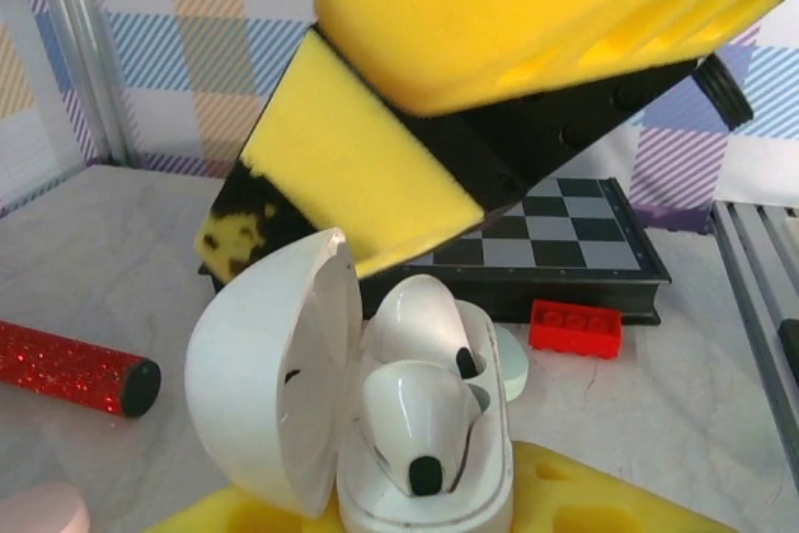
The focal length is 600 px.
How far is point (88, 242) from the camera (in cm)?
56.4
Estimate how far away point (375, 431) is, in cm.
6.5
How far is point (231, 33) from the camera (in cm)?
67.0
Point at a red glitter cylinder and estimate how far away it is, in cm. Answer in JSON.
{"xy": [115, 382], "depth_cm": 36.2}
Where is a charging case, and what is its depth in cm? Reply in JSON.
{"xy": [277, 367], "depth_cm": 5.9}
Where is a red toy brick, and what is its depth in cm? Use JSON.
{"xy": [562, 326], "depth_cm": 42.9}
